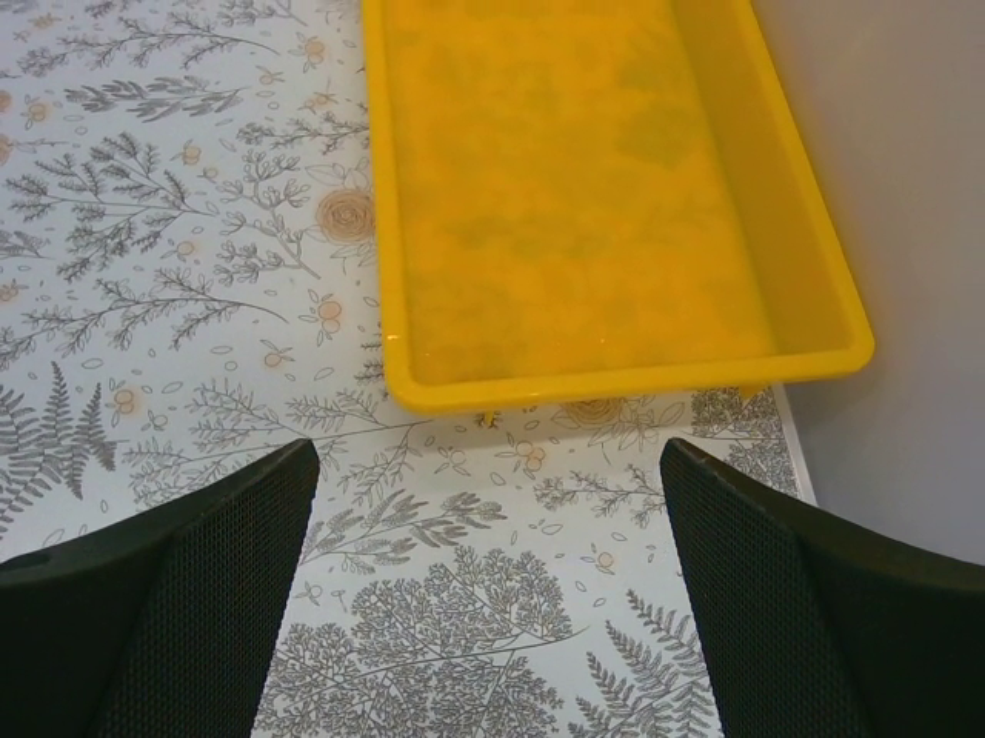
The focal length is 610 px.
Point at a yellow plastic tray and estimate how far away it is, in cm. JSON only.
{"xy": [614, 377], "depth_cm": 28.7}
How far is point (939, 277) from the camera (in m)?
0.292
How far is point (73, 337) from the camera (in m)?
0.326
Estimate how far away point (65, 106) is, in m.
0.377
